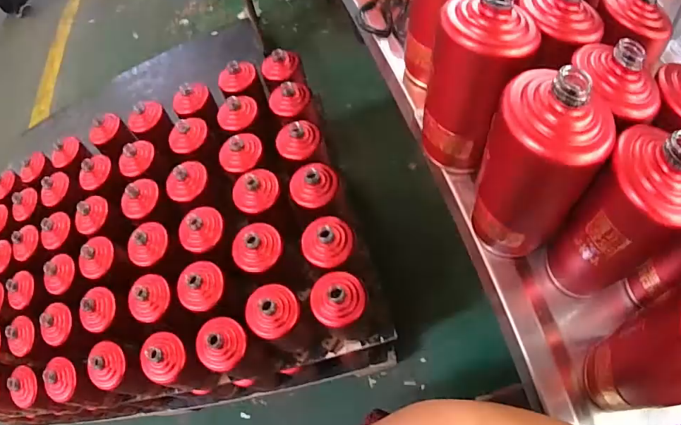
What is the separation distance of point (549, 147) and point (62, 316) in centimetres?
74.8

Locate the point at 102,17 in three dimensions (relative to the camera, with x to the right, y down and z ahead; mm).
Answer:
(-1180, -975, 1762)

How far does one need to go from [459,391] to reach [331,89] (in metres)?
1.167

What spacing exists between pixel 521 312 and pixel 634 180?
0.561ft

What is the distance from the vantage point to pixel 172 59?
56.55 inches

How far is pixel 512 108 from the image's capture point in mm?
262

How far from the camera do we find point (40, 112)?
5.017 feet

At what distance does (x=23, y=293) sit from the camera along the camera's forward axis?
0.646 m

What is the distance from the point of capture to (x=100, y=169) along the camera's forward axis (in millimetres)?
767

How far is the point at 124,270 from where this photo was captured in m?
1.206

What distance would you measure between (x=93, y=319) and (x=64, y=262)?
13.4cm

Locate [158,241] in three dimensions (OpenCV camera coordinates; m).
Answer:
(-0.302, 0.047, 0.675)

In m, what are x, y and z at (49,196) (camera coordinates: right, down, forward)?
(-0.596, -0.037, 0.745)

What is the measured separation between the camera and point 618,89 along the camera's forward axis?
27.7 centimetres

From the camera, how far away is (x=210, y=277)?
0.634 m

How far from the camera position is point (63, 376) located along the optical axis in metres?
0.573
